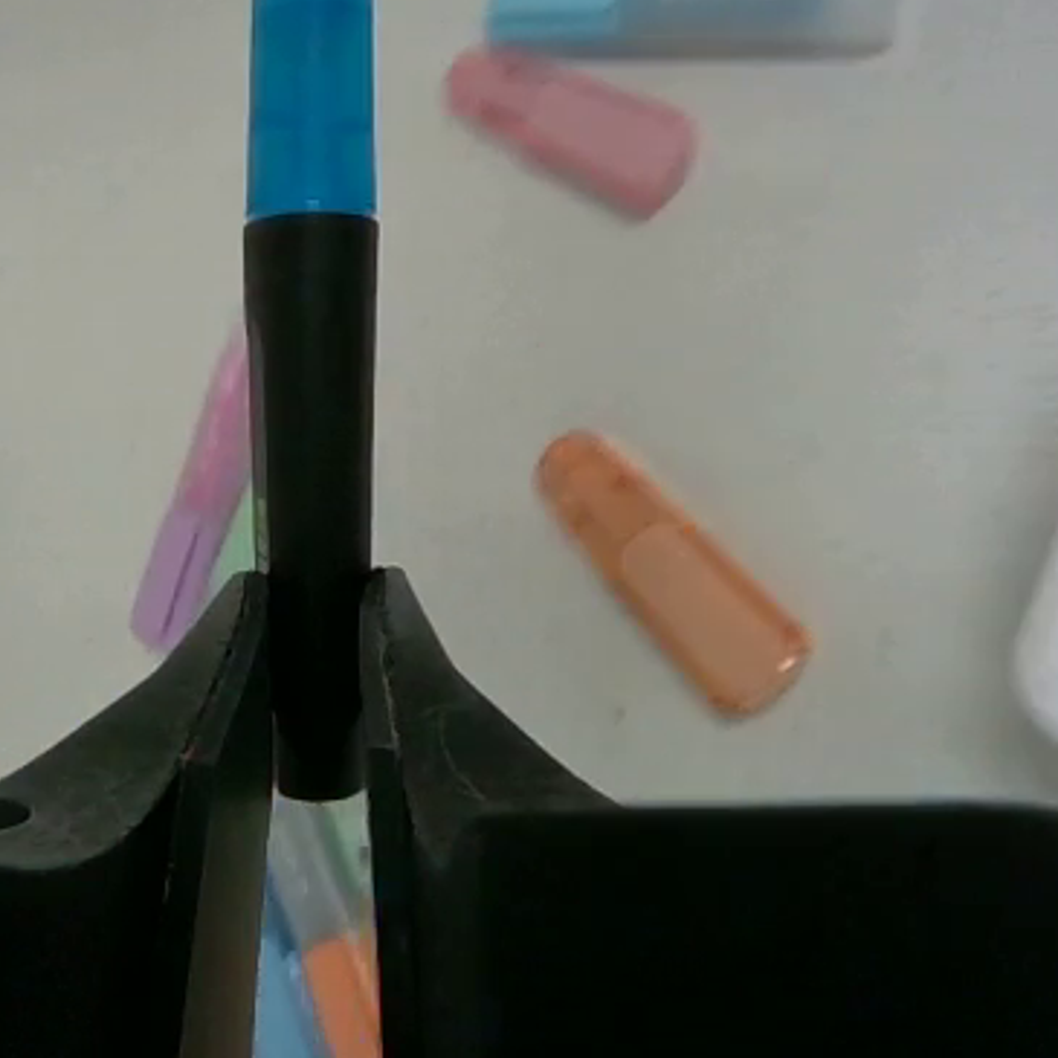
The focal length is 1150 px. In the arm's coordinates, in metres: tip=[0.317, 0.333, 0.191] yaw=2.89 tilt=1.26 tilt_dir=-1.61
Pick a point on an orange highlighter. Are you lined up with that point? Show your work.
Orange highlighter: pixel (711, 615)
Spot straight below the gripper: (708, 703)
Offset right in the image ~ 0.004 m
Offset up in the image ~ 0.020 m
Image right, in the arm's axes = (cos(yaw), sin(yaw)) = (cos(2.89), sin(2.89)) = (-0.969, 0.249)
Image up, in the arm's axes = (-sin(yaw), cos(yaw)) = (-0.249, -0.969)
Move = offset right * image right + offset up * image up = 0.004 * (-0.969, 0.249) + 0.020 * (-0.249, -0.969) = (-0.009, -0.018) m
New position = tip + move = (0.317, 0.333) + (-0.009, -0.018) = (0.308, 0.315) m
Length of the move = sqrt((-0.009)**2 + (-0.018)**2) = 0.02012 m
Lined up (within 0.02 m)? 0.02012 >= 0.02, so no
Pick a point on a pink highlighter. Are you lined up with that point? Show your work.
Pink highlighter: pixel (621, 143)
Spot straight below the gripper: (708, 703)
Offset right in the image ~ -0.005 m
Offset up in the image ~ 0.153 m
Image right, in the arm's axes = (cos(yaw), sin(yaw)) = (cos(2.89), sin(2.89)) = (-0.969, 0.249)
Image up, in the arm's axes = (-sin(yaw), cos(yaw)) = (-0.249, -0.969)
Move = offset right * image right + offset up * image up = -0.005 * (-0.969, 0.249) + 0.153 * (-0.249, -0.969) = (-0.033, -0.150) m
New position = tip + move = (0.317, 0.333) + (-0.033, -0.150) = (0.284, 0.183) m
Length of the move = sqrt((-0.033)**2 + (-0.150)**2) = 0.154 m
Lined up (within 0.02 m)? 0.154 >= 0.02, so no
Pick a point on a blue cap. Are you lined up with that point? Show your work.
Blue cap: pixel (311, 4)
Spot straight below the gripper: (708, 703)
Offset right in the image ~ 0.020 m (measured parallel to the ground, though from here the point appears left of the landing spot)
Offset up in the image ~ 0.063 m
Image right, in the arm's axes = (cos(yaw), sin(yaw)) = (cos(2.89), sin(2.89)) = (-0.969, 0.249)
Image up, in the arm's axes = (-sin(yaw), cos(yaw)) = (-0.249, -0.969)
Move = offset right * image right + offset up * image up = 0.020 * (-0.969, 0.249) + 0.063 * (-0.249, -0.969) = (-0.035, -0.056) m
New position = tip + move = (0.317, 0.333) + (-0.035, -0.056) = (0.282, 0.277) m
Length of the move = sqrt((-0.035)**2 + (-0.056)**2) = 0.066 m
Lined up (within 0.02 m)? 0.066 >= 0.02, so no
